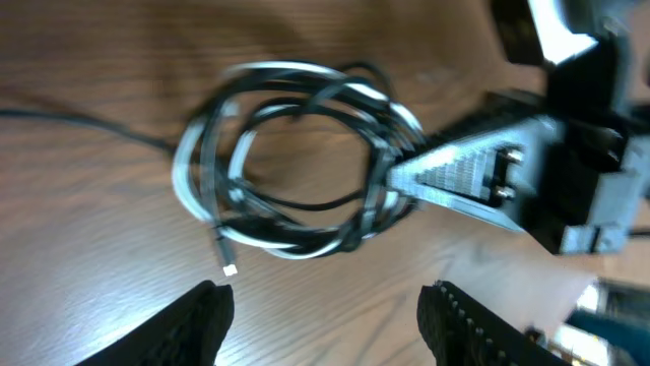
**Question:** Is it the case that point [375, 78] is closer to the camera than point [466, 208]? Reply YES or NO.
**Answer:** NO

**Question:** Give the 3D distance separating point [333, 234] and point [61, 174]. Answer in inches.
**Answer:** 6.4 in

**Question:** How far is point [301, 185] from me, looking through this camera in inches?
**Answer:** 11.3 in

